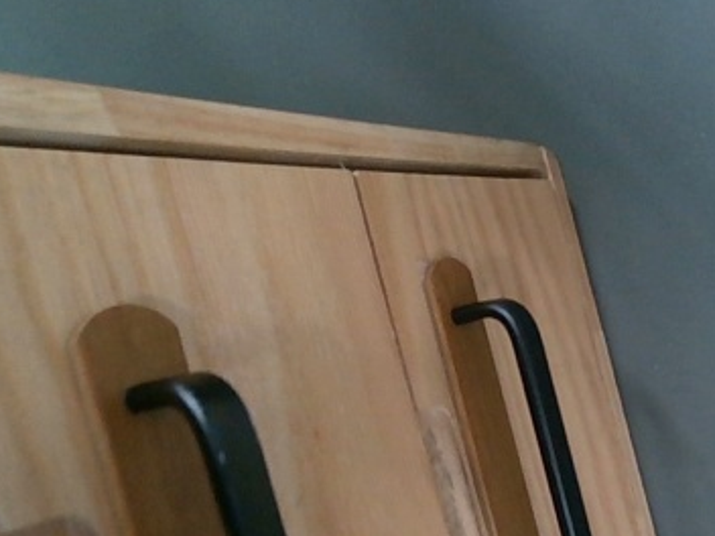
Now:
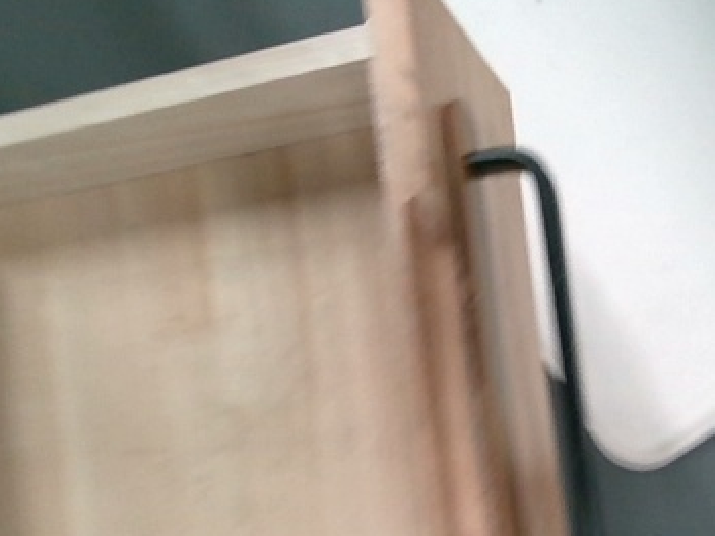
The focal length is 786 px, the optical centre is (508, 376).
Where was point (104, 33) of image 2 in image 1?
out of view
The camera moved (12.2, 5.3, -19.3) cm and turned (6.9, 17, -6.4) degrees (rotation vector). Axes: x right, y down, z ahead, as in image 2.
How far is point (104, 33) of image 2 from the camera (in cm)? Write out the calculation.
In image 1: out of view, so can't triangulate
Estimated depth ~ 65.3 cm
